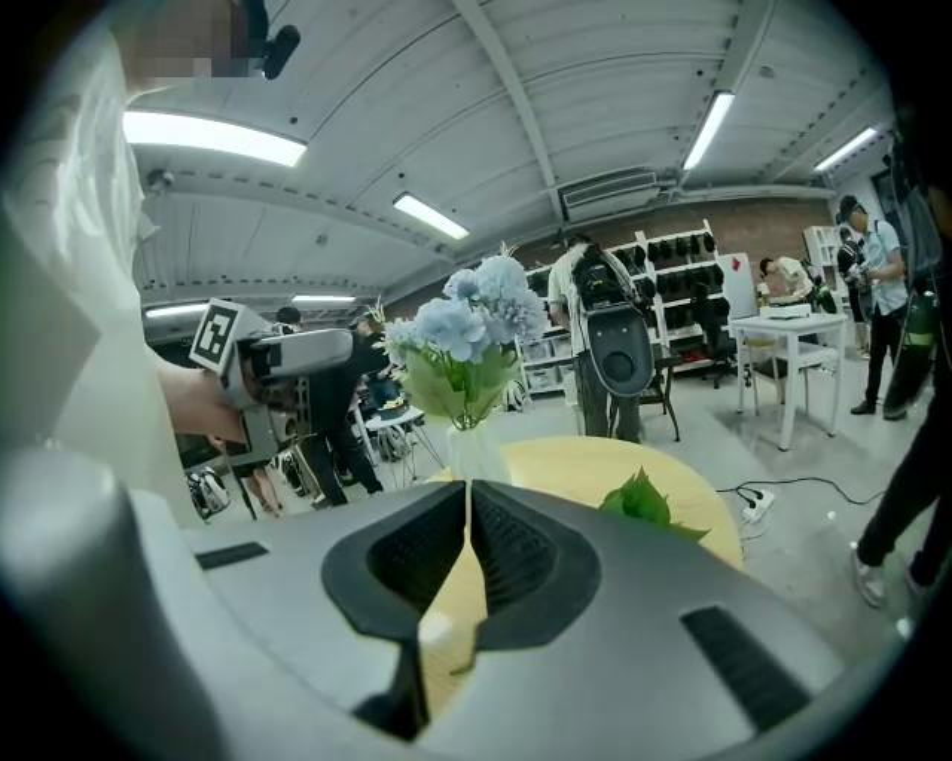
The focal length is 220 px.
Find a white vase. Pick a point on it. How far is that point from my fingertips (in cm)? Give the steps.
Where the fingertips would meet: at (460, 476), depth ≈ 10.7 cm
White vase: at (473, 452), depth ≈ 22.9 cm
Ahead = object depth − fingertip depth = 22.9 − 10.7 = 12.2 cm
Right of the fingertips ≈ 0.6 cm
Down from the fingertips ≈ 3.3 cm
Straight-line distance = √(ahead² + right² + down²) = √(12.2² + 0.6² + 3.3²) = 12.7 cm
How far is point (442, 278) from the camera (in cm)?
412.6
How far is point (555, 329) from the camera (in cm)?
298.1
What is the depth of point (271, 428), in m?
0.16
